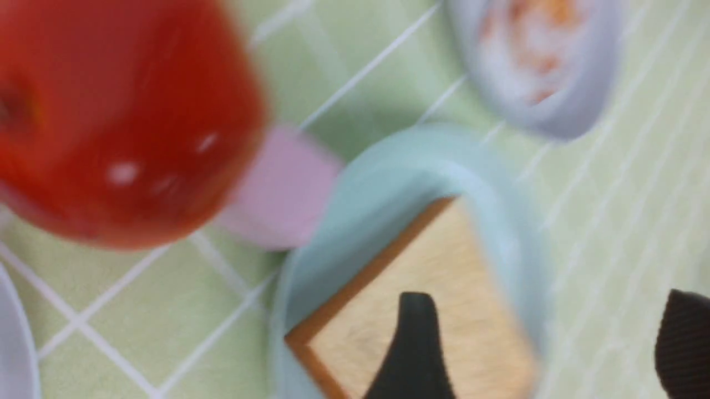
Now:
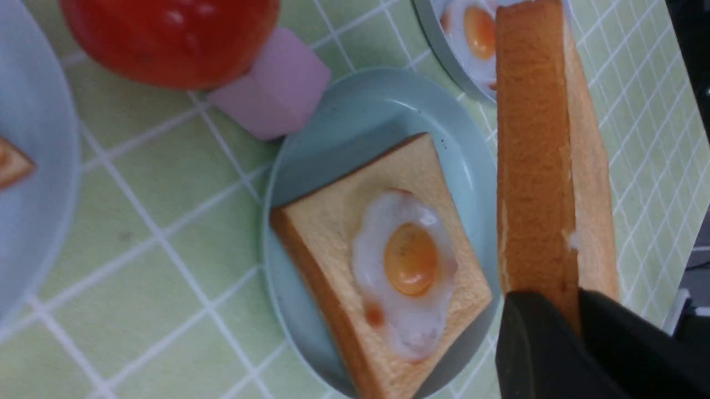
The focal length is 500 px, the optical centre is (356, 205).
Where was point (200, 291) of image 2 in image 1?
out of view
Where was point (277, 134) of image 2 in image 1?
[282, 247]
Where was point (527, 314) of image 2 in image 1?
on the gripper
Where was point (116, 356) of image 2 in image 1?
out of view
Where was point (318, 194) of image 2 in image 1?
[339, 310]
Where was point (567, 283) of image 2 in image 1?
moved
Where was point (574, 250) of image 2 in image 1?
moved
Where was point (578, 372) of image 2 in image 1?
on the gripper
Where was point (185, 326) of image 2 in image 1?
out of view
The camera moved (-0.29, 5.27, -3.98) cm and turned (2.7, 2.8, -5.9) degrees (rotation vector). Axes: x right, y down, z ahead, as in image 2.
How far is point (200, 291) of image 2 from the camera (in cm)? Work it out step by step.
Match in image 1: out of view, so can't triangulate
Estimated depth ≈ 21.4 cm
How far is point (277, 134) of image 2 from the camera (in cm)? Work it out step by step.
Match in image 1: (282, 247)
Lens distortion: small
Corrected for the turn = (282, 247) rotated by (-2.7, -2.8, 5.9) degrees = (251, 262)
Shift in y = 262 - 134 = 128 px
Pixels from centre = 262 - 205 = 57 px
Depth = (focal length * move down - pixels from centre * move ahead) / shift = (500 * 5.27 - 57 * (-3.98)) / 128 = (2635 - (-226.86)) / 128 = 2861.86 / 128 = 22.4 cm
